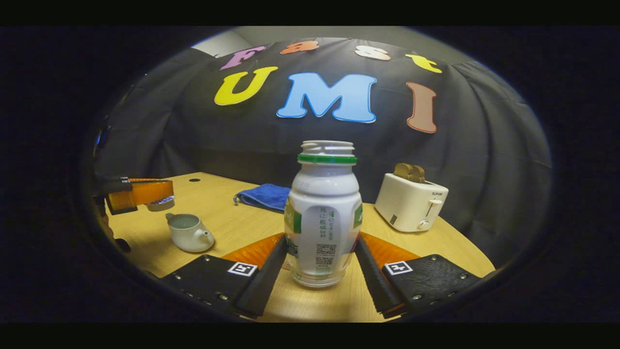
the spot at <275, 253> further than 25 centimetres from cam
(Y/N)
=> N
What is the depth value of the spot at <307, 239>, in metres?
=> Maybe 0.111 metres.
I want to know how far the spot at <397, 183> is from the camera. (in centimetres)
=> That's 38.1 centimetres.
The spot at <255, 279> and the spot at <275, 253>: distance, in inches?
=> ~1.4 inches
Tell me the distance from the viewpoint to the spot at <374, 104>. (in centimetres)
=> Roughly 45.9 centimetres from the viewpoint.
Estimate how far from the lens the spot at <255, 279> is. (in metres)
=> 0.072 metres, roughly.
